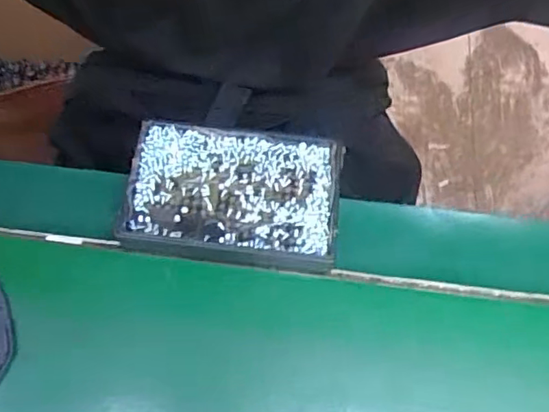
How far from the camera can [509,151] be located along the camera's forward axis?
48.84 inches

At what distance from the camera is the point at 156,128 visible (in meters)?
0.375

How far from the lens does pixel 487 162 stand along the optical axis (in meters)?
1.232

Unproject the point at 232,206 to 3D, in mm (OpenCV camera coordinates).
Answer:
(-29, 0, 361)

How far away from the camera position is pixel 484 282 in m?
0.367

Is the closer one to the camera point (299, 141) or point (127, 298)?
point (299, 141)

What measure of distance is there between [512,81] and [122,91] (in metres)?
1.062

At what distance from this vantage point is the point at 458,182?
47.81 inches

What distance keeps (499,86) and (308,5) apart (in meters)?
1.051

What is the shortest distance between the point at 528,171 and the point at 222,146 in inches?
40.48

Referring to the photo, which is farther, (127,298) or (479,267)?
(127,298)

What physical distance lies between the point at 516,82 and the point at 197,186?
1.139 metres

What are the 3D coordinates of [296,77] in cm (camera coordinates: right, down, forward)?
(1.6, -10.3, 44.0)

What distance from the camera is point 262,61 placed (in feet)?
1.413

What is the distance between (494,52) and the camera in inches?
52.12

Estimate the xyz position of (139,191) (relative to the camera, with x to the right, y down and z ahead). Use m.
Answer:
(-0.091, -0.010, 0.357)

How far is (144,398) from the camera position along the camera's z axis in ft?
1.410

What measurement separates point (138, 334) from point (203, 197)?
157 mm

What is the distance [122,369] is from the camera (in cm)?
43.2

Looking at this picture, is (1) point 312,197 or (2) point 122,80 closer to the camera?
(1) point 312,197

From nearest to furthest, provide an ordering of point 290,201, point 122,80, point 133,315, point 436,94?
point 290,201
point 133,315
point 122,80
point 436,94

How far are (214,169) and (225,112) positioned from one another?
111 mm

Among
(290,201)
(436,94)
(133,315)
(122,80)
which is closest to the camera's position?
(290,201)
